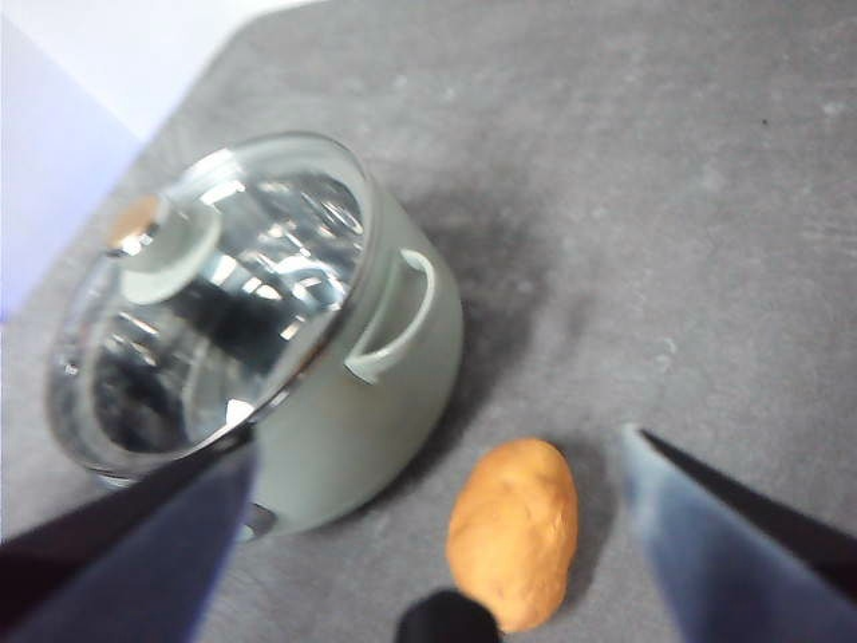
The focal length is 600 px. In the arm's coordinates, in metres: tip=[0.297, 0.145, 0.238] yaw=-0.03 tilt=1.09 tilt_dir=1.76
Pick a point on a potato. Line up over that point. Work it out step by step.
Potato: at (516, 532)
Where the gripper would land: (616, 640)
Gap right in the image ≈ -0.031 m
Gap up in the image ≈ 0.040 m
Image right, in the arm's axes = (cos(yaw), sin(yaw)) = (cos(-0.03), sin(-0.03)) = (1.000, -0.030)
Image up, in the arm's axes = (-sin(yaw), cos(yaw)) = (0.030, 1.000)
Move = gap right × image right + gap up × image up = -0.031 × (1.000, -0.030) + 0.040 × (0.030, 1.000) = (-0.030, 0.041) m
Goal = tip + move = (0.297, 0.145) + (-0.030, 0.041) = (0.267, 0.186) m
Distance to move = √((-0.030)² + 0.041²) = 0.051 m
Lined up to begin with (within 0.02 m)? 0.051 ≥ 0.02, so no
